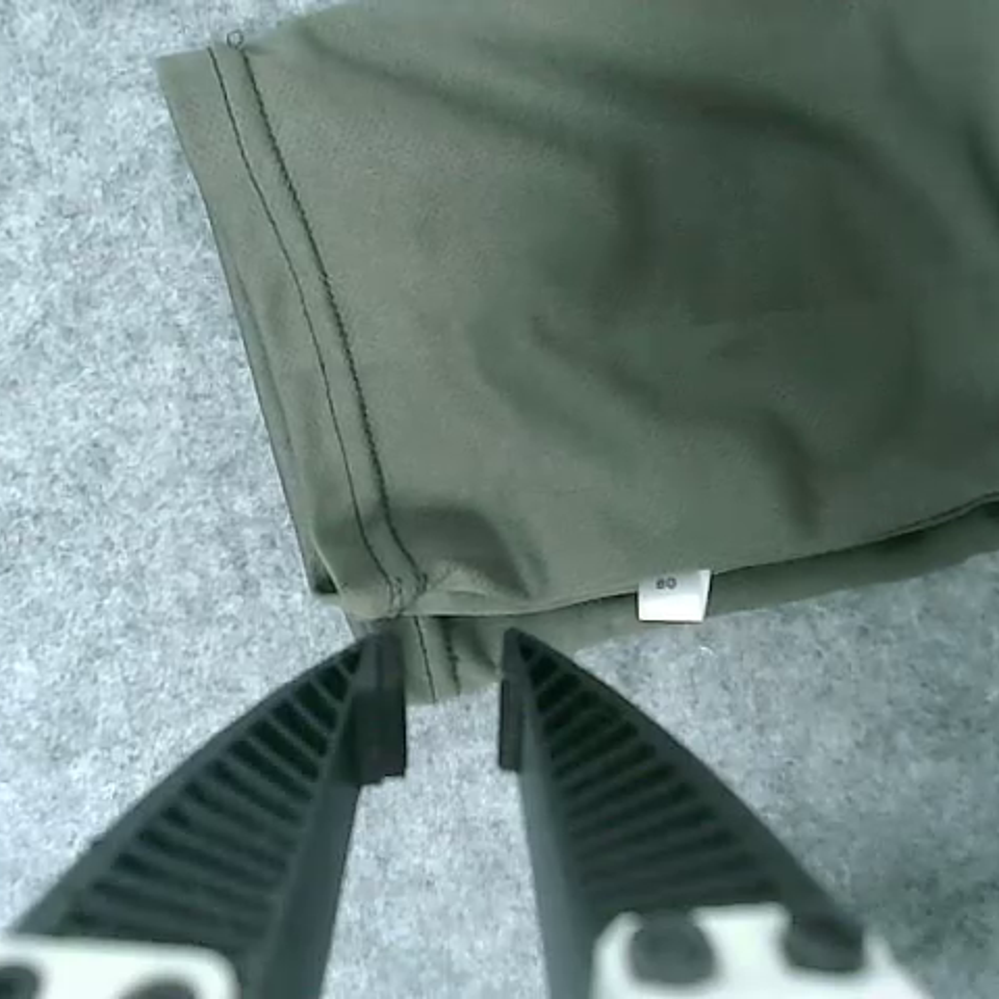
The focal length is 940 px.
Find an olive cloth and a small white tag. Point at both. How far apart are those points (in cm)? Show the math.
Olive cloth: pixel (623, 292), depth ≈ 21.9 cm
Small white tag: pixel (679, 594), depth ≈ 22.4 cm
Offset across the image ≈ 7.2 cm
Depth offset = 22.4 - 21.9 = 0.5 cm
Straight-line distance = √(offset across the image² + depth offset²) = √(7.2² + 0.5²) = 7.2 cm
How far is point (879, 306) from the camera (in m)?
0.213
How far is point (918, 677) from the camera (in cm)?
22.1
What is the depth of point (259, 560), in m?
0.237
